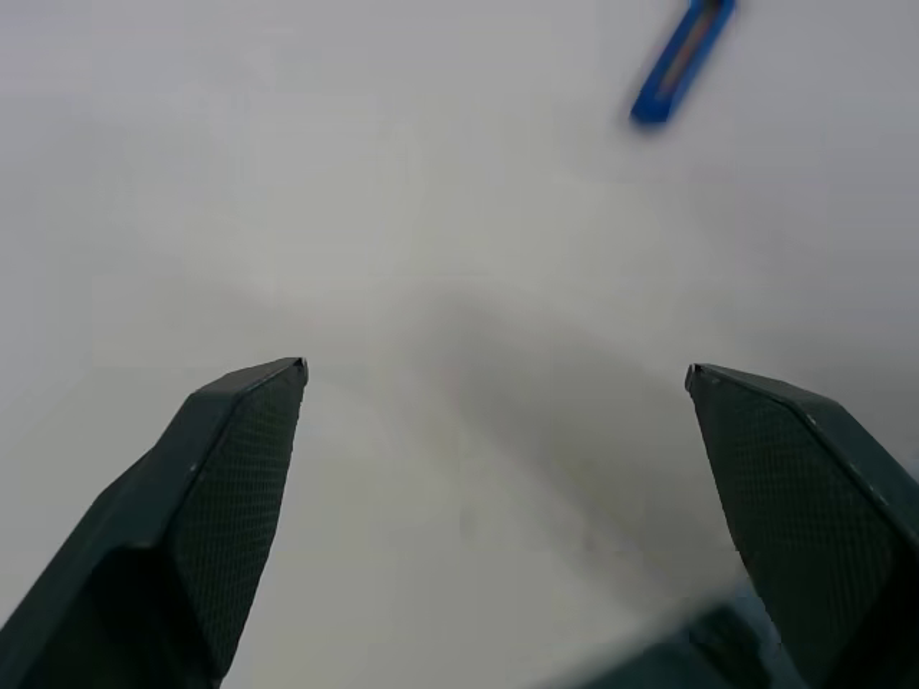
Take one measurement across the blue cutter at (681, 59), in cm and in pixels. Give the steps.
Real span ≈ 1.4 cm
Opposite edges: (664, 49), (698, 69)
Span in the image = √((698 − 664)² + (69 − 49)²) = 39 px
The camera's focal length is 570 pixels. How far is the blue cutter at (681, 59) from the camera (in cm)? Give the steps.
Distance = focal length × real span ÷ span in the image = 570 × 1.4 ÷ 39 = 20.5 cm
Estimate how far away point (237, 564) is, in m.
0.07
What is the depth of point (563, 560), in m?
0.14
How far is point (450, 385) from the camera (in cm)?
16.0
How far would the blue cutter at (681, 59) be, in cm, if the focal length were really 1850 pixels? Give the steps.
Distance = focal length × real span ÷ span in the image = 1850 × 1.4 ÷ 39 = 66.4 cm
